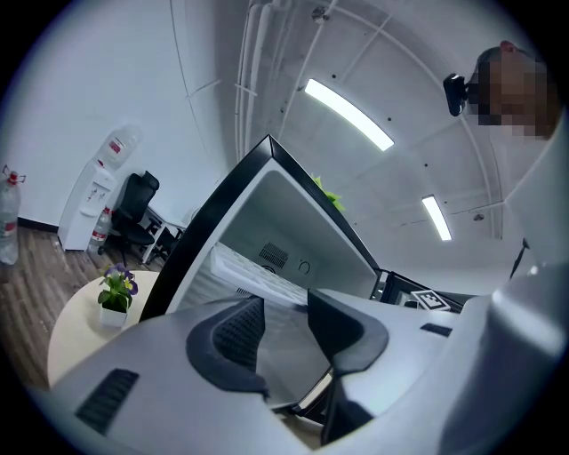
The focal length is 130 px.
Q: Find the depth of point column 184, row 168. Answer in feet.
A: 6.5 ft
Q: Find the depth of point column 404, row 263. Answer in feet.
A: 12.1 ft
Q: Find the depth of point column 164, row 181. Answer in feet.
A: 5.5 ft
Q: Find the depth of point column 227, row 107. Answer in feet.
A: 6.2 ft
